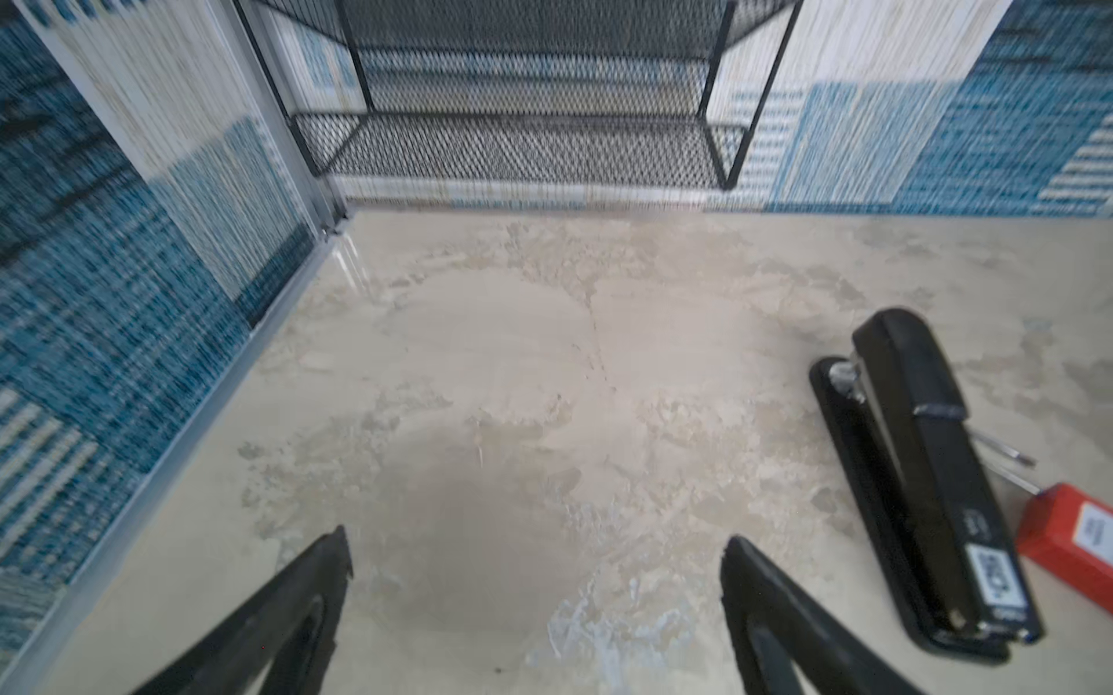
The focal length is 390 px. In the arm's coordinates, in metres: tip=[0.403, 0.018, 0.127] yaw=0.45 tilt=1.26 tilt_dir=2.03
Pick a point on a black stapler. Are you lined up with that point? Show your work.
Black stapler: at (890, 399)
Going straight down, the gripper lands at: (540, 653)
Gap right in the picture ≈ 0.188 m
Gap up in the picture ≈ 0.089 m
Picture right, in the arm's axes = (cos(yaw), sin(yaw)) = (cos(0.45), sin(0.45)) = (0.900, 0.435)
Picture up, in the arm's axes = (-sin(yaw), cos(yaw)) = (-0.435, 0.900)
Move = gap right × picture right + gap up × picture up = 0.188 × (0.900, 0.435) + 0.089 × (-0.435, 0.900) = (0.130, 0.162) m
Target = tip + move = (0.403, 0.018) + (0.130, 0.162) = (0.533, 0.180) m
Distance to move = √(0.130² + 0.162²) = 0.208 m
Lined up (within 0.02 m)? 0.208 ≥ 0.02, so no
